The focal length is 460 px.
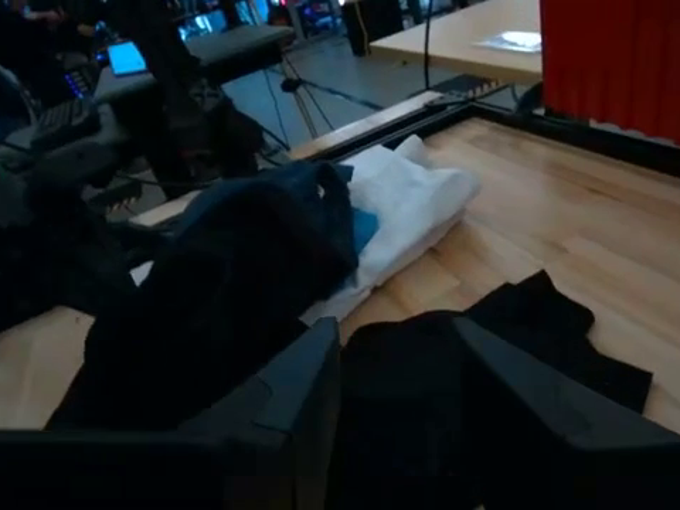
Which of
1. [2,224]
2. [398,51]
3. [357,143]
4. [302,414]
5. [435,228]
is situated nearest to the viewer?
[302,414]

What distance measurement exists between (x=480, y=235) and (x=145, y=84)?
2.548 ft

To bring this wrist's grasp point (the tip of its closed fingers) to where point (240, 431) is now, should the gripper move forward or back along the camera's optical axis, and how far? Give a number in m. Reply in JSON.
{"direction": "back", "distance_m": 0.051}

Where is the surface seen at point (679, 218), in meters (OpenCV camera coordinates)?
(0.303, -0.032, 0.400)

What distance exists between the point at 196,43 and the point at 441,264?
104.7 centimetres

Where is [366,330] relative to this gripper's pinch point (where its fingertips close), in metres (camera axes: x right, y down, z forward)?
(0.009, 0.045, 0.280)

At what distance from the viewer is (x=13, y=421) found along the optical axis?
1.390ft

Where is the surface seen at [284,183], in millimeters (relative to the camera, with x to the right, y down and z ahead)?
(-49, -62, 403)

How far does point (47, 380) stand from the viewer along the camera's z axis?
461 mm

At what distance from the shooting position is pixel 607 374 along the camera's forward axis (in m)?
0.295

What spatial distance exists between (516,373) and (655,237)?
1.315ft

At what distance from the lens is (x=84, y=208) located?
1.119 feet

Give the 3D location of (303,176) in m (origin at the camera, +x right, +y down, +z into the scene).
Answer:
(-0.032, -0.071, 0.417)

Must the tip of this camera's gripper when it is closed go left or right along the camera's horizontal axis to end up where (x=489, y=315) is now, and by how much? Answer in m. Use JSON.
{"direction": "right", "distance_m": 0.106}

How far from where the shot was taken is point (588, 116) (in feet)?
1.726

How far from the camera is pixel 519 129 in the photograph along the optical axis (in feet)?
2.074

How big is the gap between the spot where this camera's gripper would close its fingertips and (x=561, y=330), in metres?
0.273

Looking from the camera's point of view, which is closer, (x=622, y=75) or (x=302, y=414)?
(x=302, y=414)

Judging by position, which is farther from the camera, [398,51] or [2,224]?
[398,51]

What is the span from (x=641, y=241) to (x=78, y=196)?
0.454m

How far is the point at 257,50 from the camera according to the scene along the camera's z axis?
1022 millimetres

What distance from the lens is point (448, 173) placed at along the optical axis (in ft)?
1.480

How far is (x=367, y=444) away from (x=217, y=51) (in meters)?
0.972

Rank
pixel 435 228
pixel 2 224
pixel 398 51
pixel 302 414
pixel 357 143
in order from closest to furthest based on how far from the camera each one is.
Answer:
pixel 302 414 → pixel 2 224 → pixel 435 228 → pixel 357 143 → pixel 398 51

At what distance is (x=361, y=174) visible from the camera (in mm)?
508

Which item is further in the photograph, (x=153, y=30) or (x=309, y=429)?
(x=153, y=30)

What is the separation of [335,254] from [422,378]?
0.397ft
